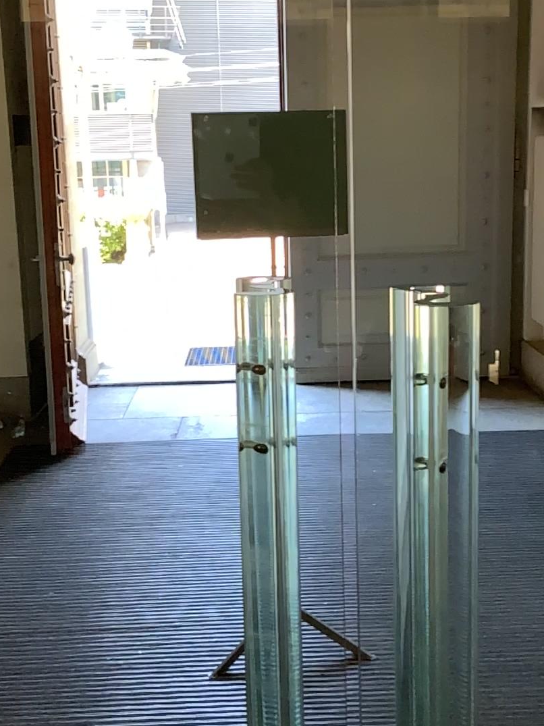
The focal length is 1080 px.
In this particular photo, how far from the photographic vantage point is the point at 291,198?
11.3ft

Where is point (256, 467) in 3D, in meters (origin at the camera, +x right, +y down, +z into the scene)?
(-0.02, 0.16, 1.64)

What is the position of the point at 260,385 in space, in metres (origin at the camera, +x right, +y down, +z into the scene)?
(-0.02, 0.03, 1.59)

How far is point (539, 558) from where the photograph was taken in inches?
170

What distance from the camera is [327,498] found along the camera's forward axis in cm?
501

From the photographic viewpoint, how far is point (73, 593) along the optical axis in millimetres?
4169

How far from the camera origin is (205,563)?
14.6ft

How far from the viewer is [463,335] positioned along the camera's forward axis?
4.72 feet

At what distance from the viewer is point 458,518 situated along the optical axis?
1396mm

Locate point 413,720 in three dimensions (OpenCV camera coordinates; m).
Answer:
(0.42, 1.06, 3.22)

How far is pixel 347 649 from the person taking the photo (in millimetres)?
3603

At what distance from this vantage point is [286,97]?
1.65 metres
